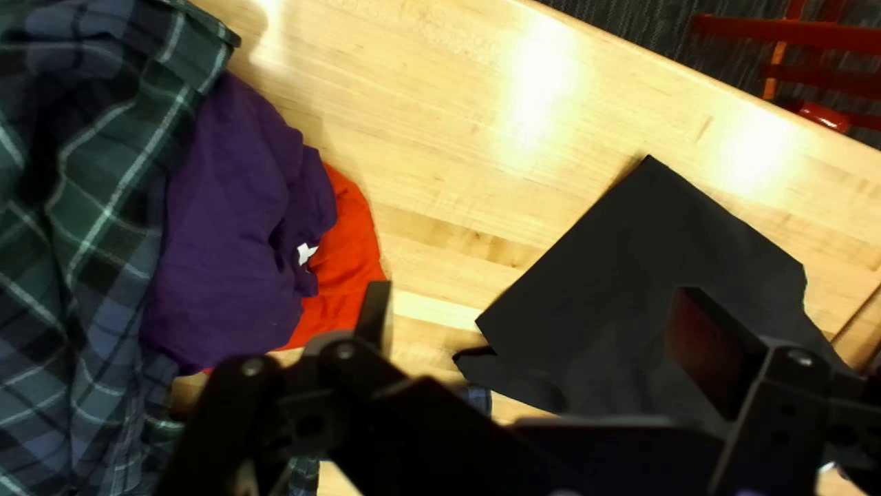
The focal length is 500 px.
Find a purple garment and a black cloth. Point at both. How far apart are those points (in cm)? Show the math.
Purple garment: pixel (249, 195), depth: about 31.0 cm
Black cloth: pixel (579, 360), depth: about 49.1 cm
Offset across the image: about 28.9 cm
Depth offset = 49.1 - 31.0 = 18.1 cm
Straight-line distance = sqrt(offset across the image^2 + depth offset^2) = sqrt(28.9^2 + 18.1^2) = 34.1 cm
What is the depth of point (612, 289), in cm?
48.2
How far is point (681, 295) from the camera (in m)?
0.15
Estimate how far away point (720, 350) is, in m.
0.13
